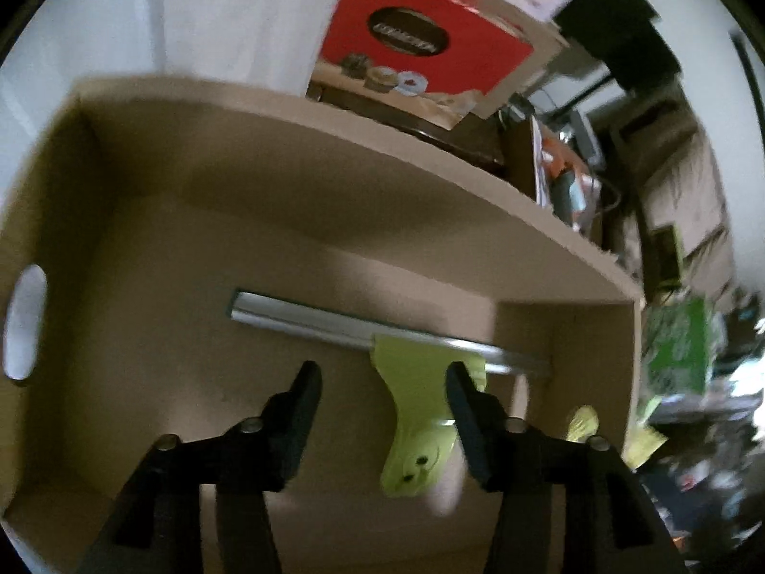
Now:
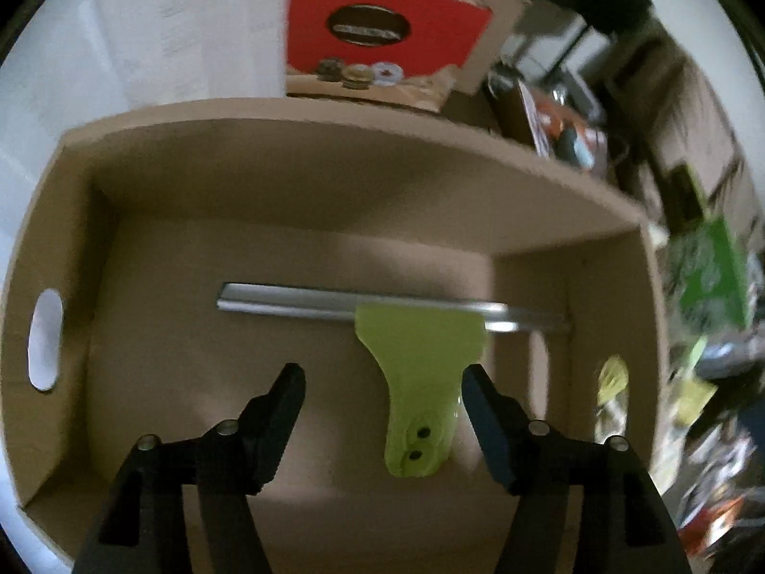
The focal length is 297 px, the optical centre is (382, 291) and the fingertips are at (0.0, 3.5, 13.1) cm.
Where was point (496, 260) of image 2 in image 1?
[499, 306]
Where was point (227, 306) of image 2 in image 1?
[239, 317]
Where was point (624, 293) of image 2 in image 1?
[607, 355]
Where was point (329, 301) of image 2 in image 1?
[342, 326]
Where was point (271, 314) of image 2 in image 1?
[283, 331]
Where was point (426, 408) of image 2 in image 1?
[428, 437]
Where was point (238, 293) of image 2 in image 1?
[251, 305]
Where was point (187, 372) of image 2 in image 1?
[188, 376]
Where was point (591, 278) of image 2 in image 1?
[579, 335]
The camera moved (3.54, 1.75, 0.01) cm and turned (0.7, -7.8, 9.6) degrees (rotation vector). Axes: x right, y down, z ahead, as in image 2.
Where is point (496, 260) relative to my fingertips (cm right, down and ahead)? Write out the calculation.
In image 1: (499, 306)
Lens distortion: small
Without the rotation = (499, 306) rotated by (-0.7, 7.8, -9.6) degrees = (550, 286)
Disparity in x = 550 − 496 = 54 px
Pixels from centre = 550 − 382 = 168 px
Depth = (focal length × move right − pixels from centre × move ahead) / disparity = (297 × 3.54 − 168 × 0.01) / 54 = (1051.38 − 1.68) / 54 = 1049.7 / 54 = 19.4 cm
Right of the camera ≈ 7.8 cm
Down from the camera ≈ -2.2 cm
Offset = (right, down, depth) − fingertips = (7.8, -2.2, 19.4) − (0.0, 3.5, 13.1) = (7.8, -5.7, 6.3) cm
Would closing now pinch that exact spot? no
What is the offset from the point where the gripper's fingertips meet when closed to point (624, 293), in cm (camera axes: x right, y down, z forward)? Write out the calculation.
In image 1: (607, 355)
Lens distortion: too large to triangulate
Depth ≈ 13.7 cm
Right of the camera ≈ 14.8 cm
Down from the camera ≈ 0.1 cm
Offset = (right, down, depth) − fingertips = (14.8, 0.1, 13.7) − (0.0, 3.5, 13.1) = (14.8, -3.4, 0.6) cm
Would closing now pinch that exact spot? no
